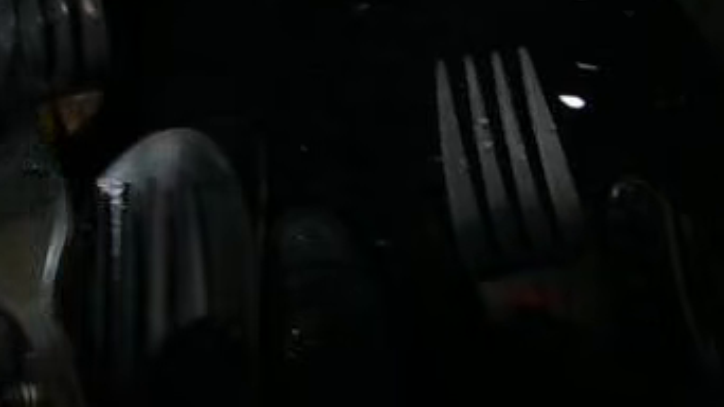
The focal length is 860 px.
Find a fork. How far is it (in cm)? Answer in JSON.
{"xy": [515, 208], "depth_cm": 16.1}
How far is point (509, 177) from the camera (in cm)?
16.5
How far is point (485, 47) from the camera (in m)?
0.197
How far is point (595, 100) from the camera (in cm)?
18.7
